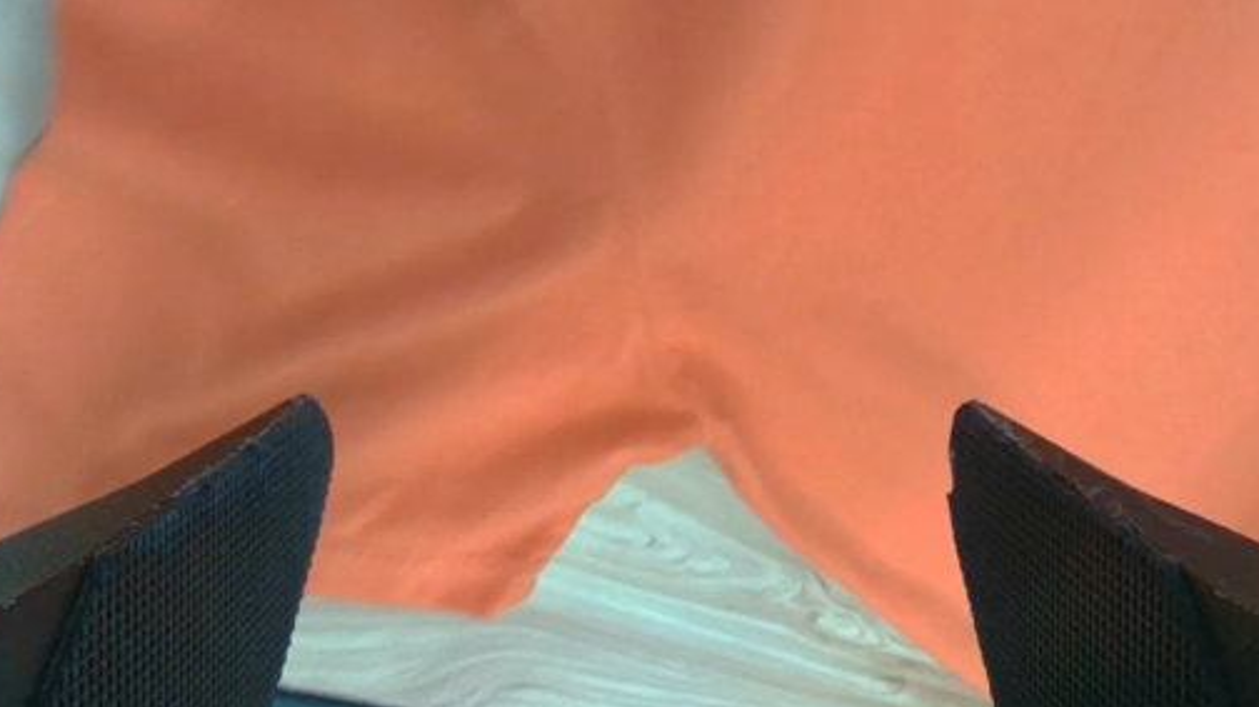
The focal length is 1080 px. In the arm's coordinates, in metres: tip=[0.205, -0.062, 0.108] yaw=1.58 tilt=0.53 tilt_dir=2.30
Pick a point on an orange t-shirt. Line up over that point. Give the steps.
Orange t-shirt: at (748, 63)
Going straight down, the gripper lands at: (439, 132)
Error right in the picture ≈ 0.076 m
Error up in the picture ≈ 0.006 m
Picture right, in the arm's axes = (cos(yaw), sin(yaw)) = (cos(1.58), sin(1.58)) = (-0.009, 1.000)
Picture up, in the arm's axes = (-sin(yaw), cos(yaw)) = (-1.000, -0.009)
Move = error right × picture right + error up × picture up = 0.076 × (-0.009, 1.000) + 0.006 × (-1.000, -0.009) = (-0.007, 0.076) m
New position = tip + move = (0.205, -0.062) + (-0.007, 0.076) = (0.198, 0.014) m
Distance to move = √((-0.007)² + 0.076²) = 0.076 m
Lined up already (within 0.02 m)? 0.076 ≥ 0.02, so no
